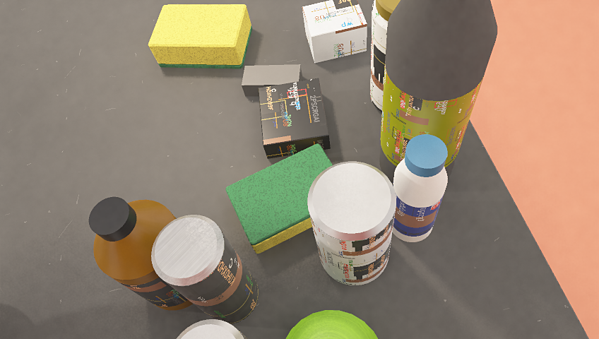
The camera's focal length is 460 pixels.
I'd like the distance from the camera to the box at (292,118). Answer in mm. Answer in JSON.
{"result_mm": 501}
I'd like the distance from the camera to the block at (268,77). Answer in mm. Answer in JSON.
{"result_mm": 544}
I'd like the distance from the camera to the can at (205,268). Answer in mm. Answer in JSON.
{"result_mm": 315}
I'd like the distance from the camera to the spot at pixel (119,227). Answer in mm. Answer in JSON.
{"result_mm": 327}
